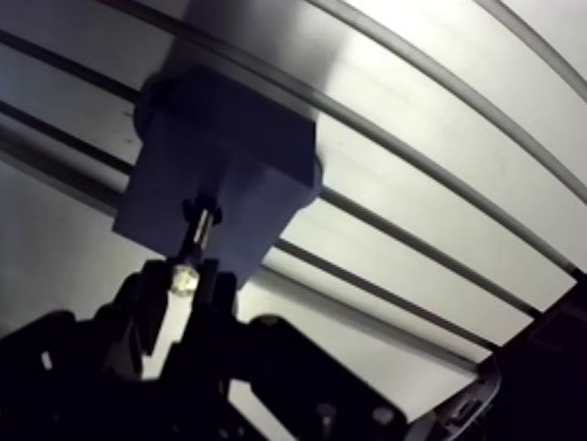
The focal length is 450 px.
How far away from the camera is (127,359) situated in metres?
0.121

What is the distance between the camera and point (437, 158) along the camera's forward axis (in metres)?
0.255

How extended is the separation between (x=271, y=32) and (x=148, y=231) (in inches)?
4.71

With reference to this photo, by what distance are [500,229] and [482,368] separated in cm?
15.9

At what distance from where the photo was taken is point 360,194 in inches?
10.79

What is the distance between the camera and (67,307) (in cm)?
34.5

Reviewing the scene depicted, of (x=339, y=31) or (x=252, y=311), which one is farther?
(x=252, y=311)

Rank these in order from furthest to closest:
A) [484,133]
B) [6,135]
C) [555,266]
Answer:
[555,266]
[6,135]
[484,133]

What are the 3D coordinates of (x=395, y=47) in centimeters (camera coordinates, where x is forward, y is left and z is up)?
(22.6, -5.6, 9.3)

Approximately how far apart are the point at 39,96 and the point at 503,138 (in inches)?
11.32

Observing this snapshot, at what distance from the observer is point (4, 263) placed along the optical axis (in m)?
0.321

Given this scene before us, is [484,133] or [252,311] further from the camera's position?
[252,311]

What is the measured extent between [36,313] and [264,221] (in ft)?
0.911

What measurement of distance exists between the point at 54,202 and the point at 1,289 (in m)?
0.140

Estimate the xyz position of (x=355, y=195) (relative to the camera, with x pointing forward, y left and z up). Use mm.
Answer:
(275, -38, 15)

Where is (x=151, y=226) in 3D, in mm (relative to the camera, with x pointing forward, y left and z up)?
(209, 68, -3)

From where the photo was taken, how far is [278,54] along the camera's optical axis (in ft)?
0.741

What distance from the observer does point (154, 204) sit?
202 mm

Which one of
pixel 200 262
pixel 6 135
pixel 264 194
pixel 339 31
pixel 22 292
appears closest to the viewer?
pixel 200 262

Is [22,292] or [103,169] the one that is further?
[22,292]

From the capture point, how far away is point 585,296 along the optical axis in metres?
1.636

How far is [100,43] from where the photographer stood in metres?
0.225

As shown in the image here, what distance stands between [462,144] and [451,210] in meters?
0.047
